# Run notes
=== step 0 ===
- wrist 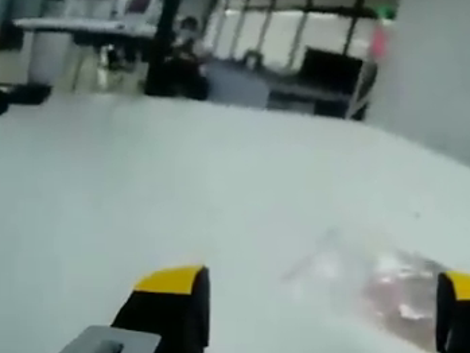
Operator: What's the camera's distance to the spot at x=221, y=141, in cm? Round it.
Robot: 43 cm
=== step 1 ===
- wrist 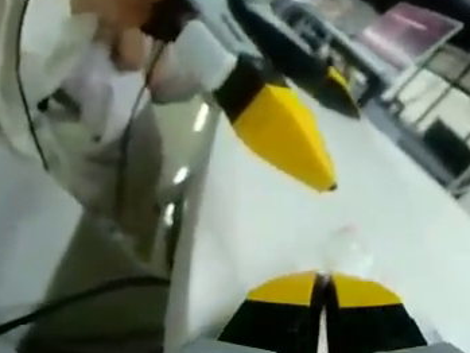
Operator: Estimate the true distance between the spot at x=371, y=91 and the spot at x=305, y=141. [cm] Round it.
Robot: 78 cm
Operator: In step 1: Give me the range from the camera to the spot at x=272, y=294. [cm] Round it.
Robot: 10 cm
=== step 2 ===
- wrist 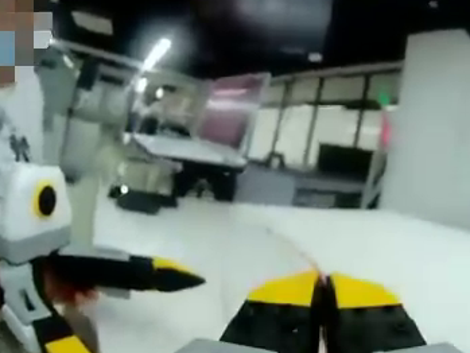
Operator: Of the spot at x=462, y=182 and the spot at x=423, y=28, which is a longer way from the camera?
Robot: the spot at x=423, y=28
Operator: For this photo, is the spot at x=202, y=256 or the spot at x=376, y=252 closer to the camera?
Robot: the spot at x=202, y=256
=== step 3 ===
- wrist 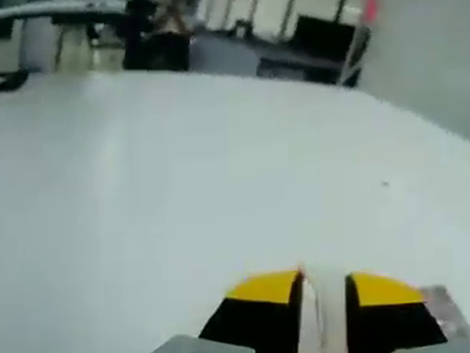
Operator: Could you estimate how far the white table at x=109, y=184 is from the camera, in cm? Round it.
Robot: 22 cm
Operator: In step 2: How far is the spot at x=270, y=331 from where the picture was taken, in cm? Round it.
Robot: 7 cm
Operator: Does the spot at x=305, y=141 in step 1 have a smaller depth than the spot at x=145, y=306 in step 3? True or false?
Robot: true
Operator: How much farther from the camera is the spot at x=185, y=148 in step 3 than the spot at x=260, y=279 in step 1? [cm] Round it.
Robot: 18 cm
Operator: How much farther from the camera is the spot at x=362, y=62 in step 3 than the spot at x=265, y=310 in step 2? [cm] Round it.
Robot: 224 cm
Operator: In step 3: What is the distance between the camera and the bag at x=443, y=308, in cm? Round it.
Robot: 11 cm
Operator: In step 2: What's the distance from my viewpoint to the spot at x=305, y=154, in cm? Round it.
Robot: 439 cm
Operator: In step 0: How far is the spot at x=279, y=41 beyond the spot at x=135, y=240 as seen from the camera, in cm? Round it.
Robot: 389 cm
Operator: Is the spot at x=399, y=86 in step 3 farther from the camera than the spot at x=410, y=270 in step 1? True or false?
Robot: true
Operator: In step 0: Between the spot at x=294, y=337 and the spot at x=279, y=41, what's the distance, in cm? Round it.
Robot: 455 cm
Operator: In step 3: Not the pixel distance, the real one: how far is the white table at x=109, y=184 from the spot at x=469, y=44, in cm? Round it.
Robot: 243 cm
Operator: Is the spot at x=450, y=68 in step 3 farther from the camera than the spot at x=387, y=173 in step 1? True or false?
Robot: true
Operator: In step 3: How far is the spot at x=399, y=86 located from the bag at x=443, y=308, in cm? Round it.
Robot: 248 cm
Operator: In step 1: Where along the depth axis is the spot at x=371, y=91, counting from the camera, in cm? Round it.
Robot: 76 cm
